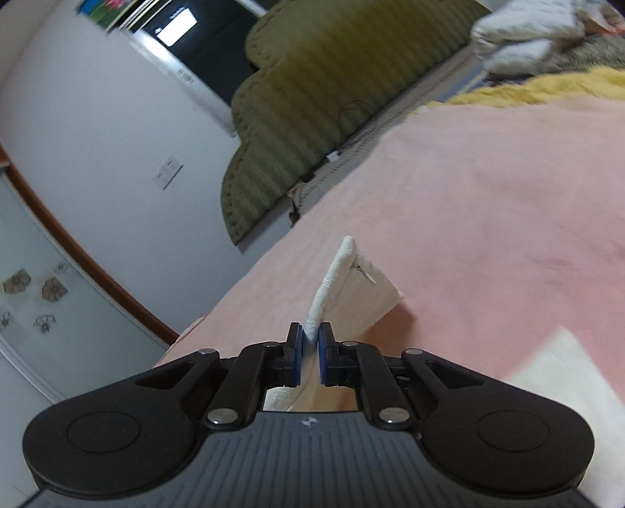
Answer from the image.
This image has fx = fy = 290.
camera to the spot at (78,304) longer than camera to the pink bedspread seen at (488,195)? -> Yes
How far away from the viewer does the spot at (300,199) sit, in inches? -> ~45.6 in
Is distance camera to the spot at (82,378) smaller than 30 in? -> No
